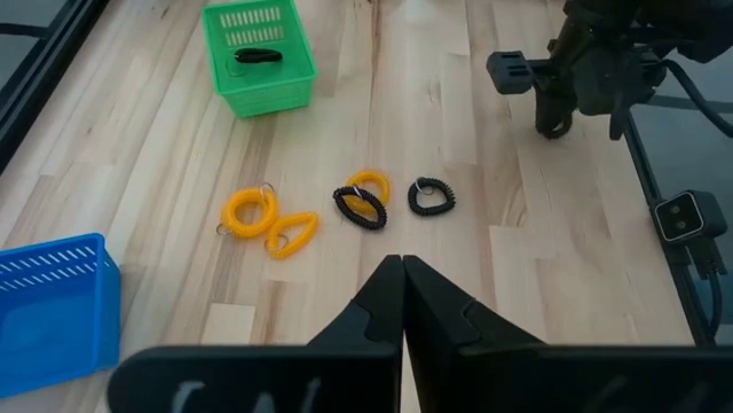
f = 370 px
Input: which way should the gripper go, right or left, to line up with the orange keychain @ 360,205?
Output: left
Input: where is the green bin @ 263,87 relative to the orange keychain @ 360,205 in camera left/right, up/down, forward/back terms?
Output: left 106 mm, up 130 mm and forward 10 mm
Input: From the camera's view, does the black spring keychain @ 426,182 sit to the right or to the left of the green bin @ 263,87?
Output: right
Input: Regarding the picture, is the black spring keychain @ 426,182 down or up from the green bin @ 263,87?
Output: down
